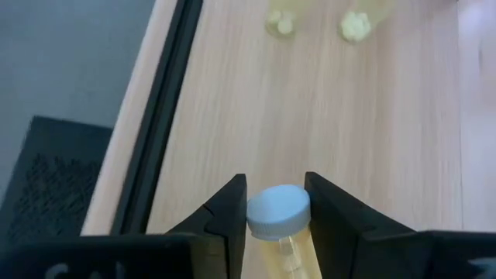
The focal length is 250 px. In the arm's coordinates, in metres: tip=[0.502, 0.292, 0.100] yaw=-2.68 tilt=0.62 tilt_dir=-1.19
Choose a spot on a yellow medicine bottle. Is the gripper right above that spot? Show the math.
Yellow medicine bottle: pixel (280, 213)
Where the gripper would land: (273, 185)
Error right in the picture ~ 0.000 m
Error up in the picture ~ -0.012 m
Picture right, in the arm's axes = (cos(yaw), sin(yaw)) = (cos(-2.68), sin(-2.68)) = (-0.895, -0.445)
Picture up, in the arm's axes = (-sin(yaw), cos(yaw)) = (0.445, -0.895)
Move = error right * picture right + error up * picture up = 0.000 * (-0.895, -0.445) + (-0.012) * (0.445, -0.895) = (-0.005, 0.011) m
Target = tip + move = (0.502, 0.292) + (-0.005, 0.011) = (0.497, 0.303) m
Distance to move = sqrt((-0.005)**2 + 0.011**2) = 0.012 m
Lined up (within 0.02 m)? 0.012 < 0.02, so yes
